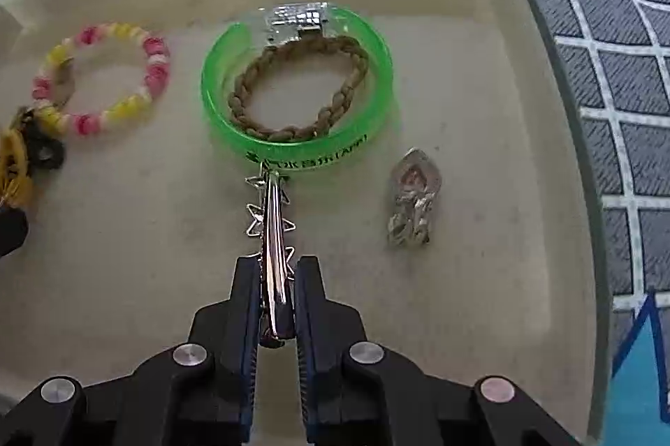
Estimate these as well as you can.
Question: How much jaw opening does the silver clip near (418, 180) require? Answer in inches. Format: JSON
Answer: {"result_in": 0.6}

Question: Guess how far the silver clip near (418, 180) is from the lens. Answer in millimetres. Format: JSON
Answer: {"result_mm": 138}

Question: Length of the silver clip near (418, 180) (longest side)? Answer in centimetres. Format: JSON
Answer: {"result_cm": 3.2}

